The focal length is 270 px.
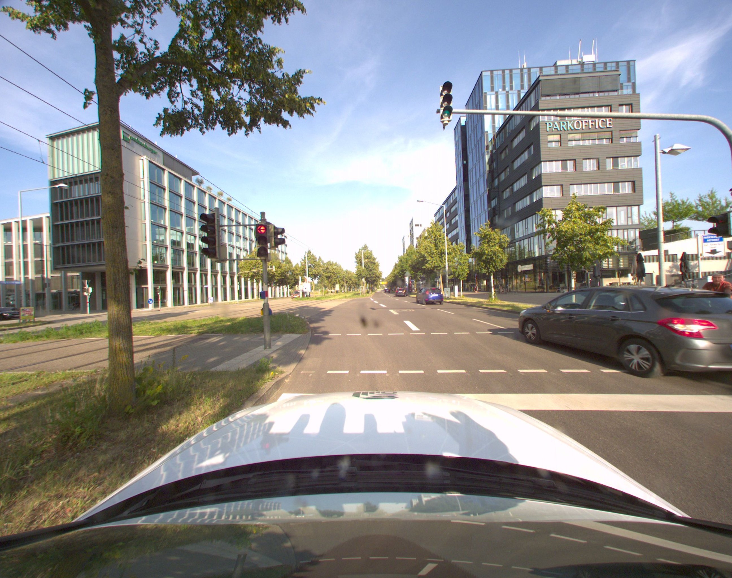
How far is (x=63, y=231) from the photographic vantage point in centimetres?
4515

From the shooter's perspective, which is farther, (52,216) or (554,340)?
(52,216)

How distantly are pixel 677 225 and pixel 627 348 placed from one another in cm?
5648

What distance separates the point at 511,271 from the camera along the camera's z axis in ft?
147

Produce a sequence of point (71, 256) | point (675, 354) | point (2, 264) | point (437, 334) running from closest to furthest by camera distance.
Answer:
1. point (675, 354)
2. point (437, 334)
3. point (71, 256)
4. point (2, 264)

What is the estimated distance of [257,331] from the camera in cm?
951

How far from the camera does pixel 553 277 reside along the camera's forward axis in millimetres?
43379

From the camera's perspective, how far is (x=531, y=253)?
41093 millimetres

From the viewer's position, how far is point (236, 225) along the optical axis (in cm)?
703

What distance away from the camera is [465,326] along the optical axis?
1033 cm

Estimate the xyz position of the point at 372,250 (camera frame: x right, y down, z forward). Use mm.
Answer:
(207, -8004, 59950)

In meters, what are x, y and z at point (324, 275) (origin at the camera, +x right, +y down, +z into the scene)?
(-11.81, -2.98, 68.83)

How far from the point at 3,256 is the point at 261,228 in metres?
85.4

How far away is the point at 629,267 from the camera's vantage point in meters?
35.0

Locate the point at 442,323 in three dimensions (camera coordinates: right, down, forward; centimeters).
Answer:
(294, 144, 1121)

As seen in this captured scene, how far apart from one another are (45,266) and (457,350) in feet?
253

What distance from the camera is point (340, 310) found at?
18.1 meters

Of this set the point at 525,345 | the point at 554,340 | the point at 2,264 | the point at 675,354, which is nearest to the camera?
the point at 675,354

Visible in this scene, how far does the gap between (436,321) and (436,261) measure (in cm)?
2662

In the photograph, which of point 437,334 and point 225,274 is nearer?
point 437,334

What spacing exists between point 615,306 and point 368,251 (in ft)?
183

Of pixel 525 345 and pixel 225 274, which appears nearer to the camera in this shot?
pixel 525 345

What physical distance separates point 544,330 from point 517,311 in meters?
8.46
